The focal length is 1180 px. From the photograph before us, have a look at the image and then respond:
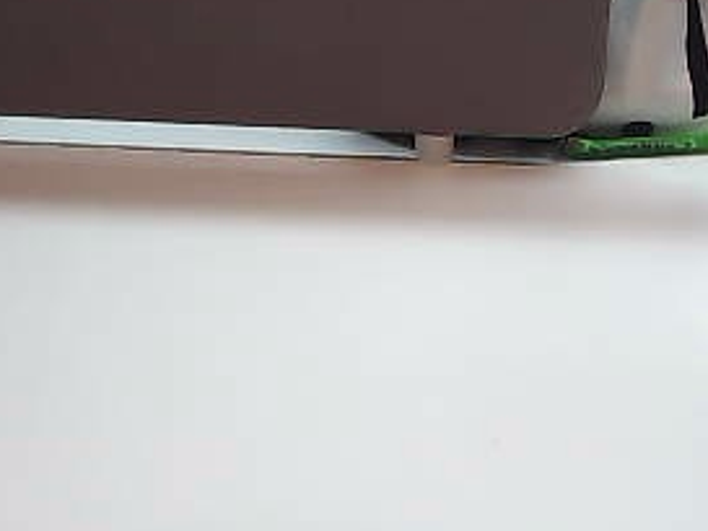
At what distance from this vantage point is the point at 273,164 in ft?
2.409

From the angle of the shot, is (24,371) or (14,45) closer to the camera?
(24,371)

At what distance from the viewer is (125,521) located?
1.341 feet

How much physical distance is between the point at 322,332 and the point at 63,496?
148mm

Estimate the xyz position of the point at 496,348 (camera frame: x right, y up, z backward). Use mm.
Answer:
(63, -36, -515)

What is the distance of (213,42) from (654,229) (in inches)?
11.23

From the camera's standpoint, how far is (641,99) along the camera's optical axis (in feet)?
2.424

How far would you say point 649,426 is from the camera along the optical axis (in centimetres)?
45.5

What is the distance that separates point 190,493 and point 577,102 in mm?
376

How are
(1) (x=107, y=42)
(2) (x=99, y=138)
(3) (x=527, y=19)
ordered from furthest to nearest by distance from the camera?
1. (2) (x=99, y=138)
2. (1) (x=107, y=42)
3. (3) (x=527, y=19)

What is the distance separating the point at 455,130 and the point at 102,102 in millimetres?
221

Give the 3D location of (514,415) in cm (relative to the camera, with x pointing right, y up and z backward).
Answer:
(6.4, -5.9, -46.3)

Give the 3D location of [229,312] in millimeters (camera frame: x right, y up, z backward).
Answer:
(-58, -22, -552)

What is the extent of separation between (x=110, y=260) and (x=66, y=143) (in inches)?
7.74

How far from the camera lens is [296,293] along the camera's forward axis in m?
0.568

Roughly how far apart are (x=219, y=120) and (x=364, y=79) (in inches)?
3.81

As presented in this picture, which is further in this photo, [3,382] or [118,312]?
[118,312]

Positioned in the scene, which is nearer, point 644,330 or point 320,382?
point 320,382

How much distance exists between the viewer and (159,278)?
0.586m

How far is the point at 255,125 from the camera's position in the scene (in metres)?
0.736

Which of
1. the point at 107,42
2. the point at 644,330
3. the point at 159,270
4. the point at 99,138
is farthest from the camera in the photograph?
the point at 99,138

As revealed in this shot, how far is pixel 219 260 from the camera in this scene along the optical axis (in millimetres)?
605

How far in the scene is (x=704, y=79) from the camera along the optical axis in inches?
29.27
